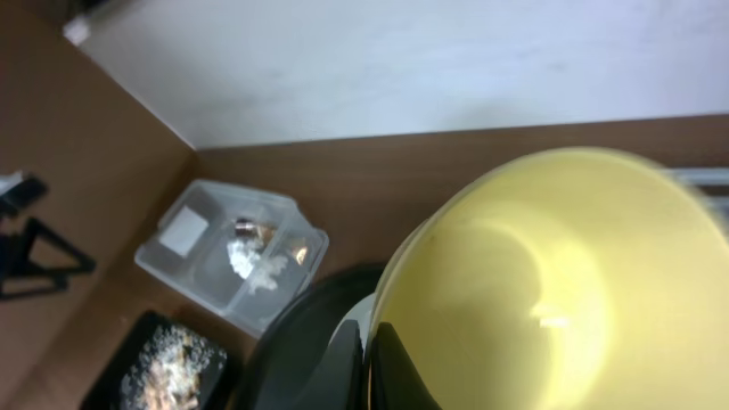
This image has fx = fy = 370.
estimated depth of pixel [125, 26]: 74.1 cm.
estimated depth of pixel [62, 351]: 80.7 cm.
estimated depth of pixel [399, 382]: 6.3 cm.
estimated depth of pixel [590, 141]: 48.3 cm.
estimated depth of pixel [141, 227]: 95.6 cm.
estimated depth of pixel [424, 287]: 13.0 cm.
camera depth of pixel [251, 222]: 66.7 cm.
